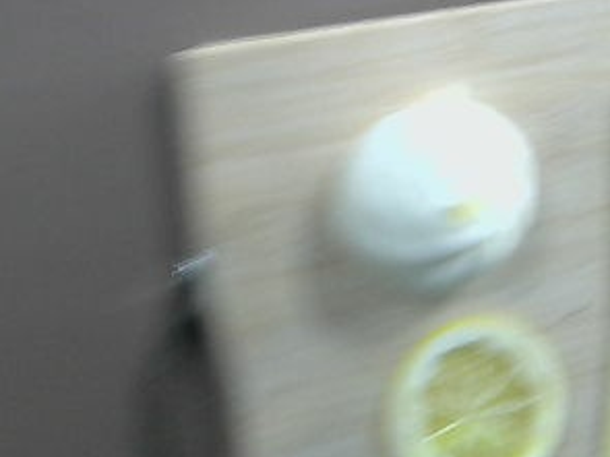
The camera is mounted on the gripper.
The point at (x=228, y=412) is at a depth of 31.5 cm.
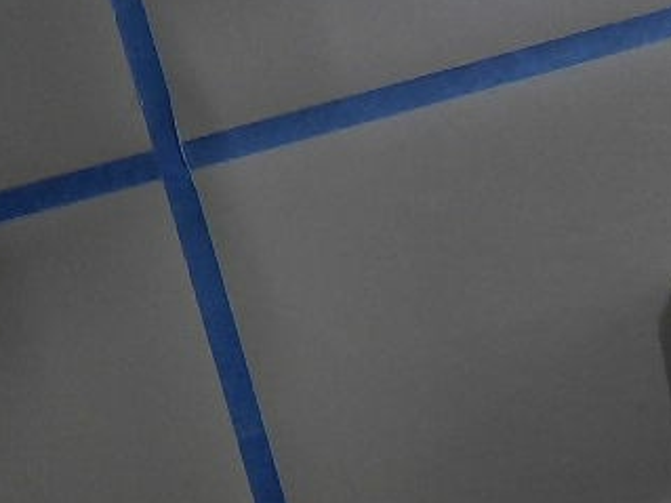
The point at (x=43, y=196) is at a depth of 31.8 cm.
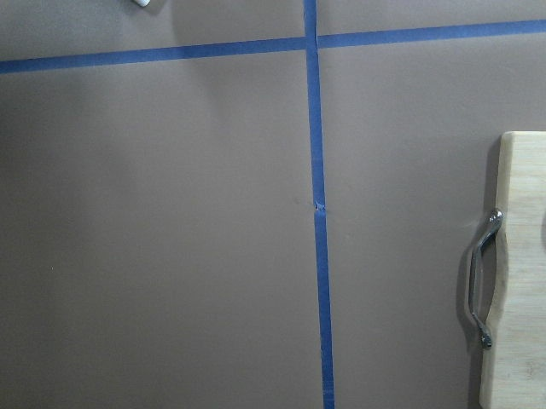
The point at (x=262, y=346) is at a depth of 34.6 cm.
